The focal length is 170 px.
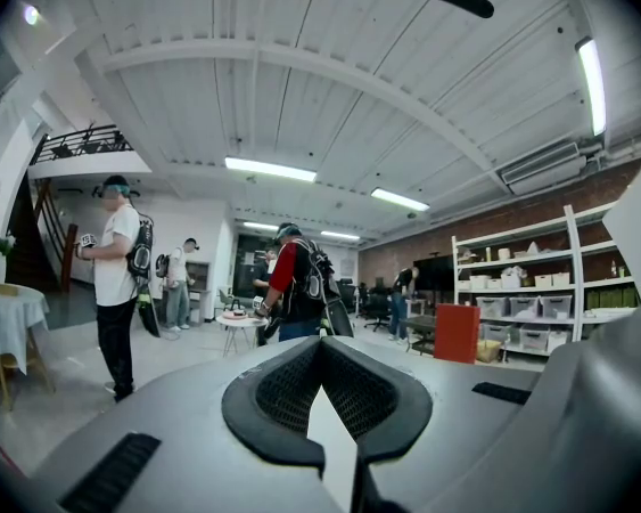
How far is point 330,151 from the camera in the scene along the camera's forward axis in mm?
2208

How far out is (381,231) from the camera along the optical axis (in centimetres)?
521.6

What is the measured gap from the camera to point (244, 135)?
1878 millimetres

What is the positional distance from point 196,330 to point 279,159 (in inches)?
131.02

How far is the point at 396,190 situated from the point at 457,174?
3.755ft

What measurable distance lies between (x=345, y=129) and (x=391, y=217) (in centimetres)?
295.9

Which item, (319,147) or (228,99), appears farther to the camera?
(319,147)

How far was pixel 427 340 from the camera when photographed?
6.951 feet

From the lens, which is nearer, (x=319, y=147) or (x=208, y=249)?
(x=319, y=147)

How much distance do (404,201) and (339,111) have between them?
5.913 ft

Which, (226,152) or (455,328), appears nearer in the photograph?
(455,328)

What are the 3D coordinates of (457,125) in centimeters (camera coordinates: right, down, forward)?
(164.9, -154.1, 142.8)

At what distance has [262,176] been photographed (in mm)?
2779

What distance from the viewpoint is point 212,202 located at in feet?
11.95

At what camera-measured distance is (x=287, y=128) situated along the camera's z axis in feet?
5.94

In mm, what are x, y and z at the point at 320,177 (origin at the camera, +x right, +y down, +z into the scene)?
(5, -1393, 2852)

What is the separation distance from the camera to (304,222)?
4.90 metres

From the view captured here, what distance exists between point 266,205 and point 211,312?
2865 mm

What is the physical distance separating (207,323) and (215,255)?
1490mm

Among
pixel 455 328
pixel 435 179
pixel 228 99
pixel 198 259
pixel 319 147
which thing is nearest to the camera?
pixel 455 328

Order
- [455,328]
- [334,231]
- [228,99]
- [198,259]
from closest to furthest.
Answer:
[455,328] → [228,99] → [198,259] → [334,231]

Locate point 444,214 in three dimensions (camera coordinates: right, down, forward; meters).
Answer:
(3.047, -0.998, 3.647)

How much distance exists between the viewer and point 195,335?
2376 mm
